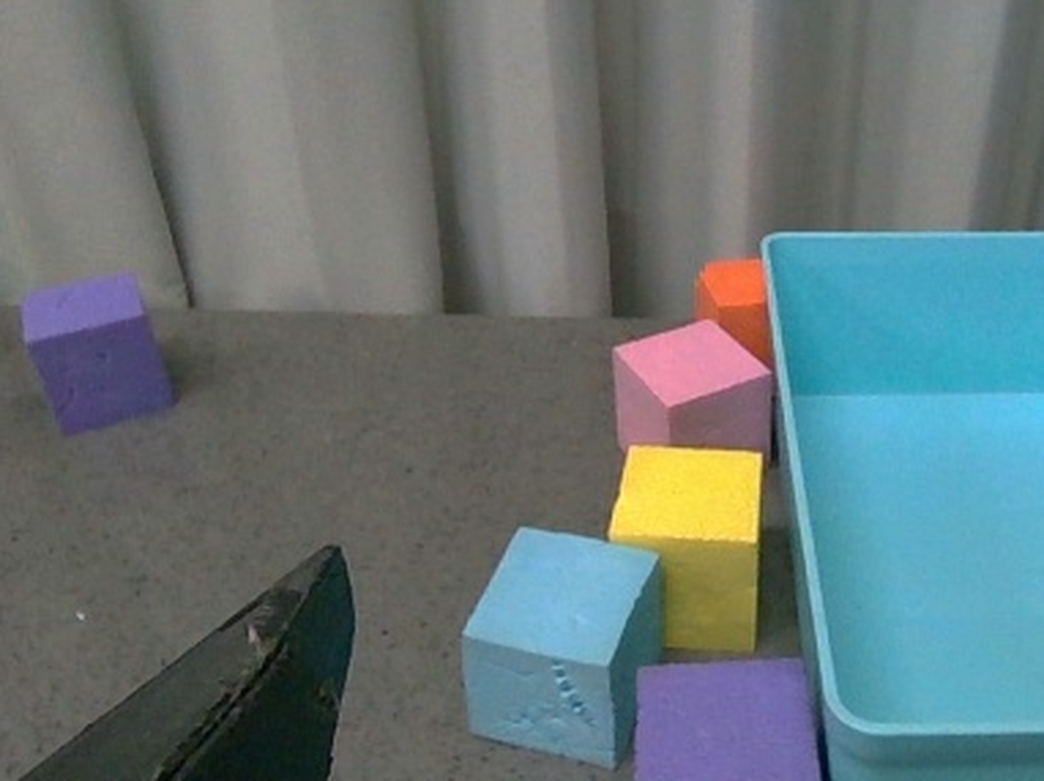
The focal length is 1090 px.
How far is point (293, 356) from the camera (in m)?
0.677
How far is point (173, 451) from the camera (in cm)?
59.2
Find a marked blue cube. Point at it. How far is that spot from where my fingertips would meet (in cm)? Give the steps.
Where the fingertips would meet: pixel (772, 577), depth ~ 10.0 cm
Marked blue cube: pixel (561, 632), depth ~ 39.8 cm
Ahead = object depth - fingertip depth = 39.8 - 10.0 = 29.8 cm
Right of the fingertips ~ -5.4 cm
Down from the fingertips ~ 8.7 cm
Straight-line distance = sqrt(ahead**2 + right**2 + down**2) = sqrt(29.8**2 + (-5.4)**2 + 8.7**2) = 31.5 cm
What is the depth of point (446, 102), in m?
0.678
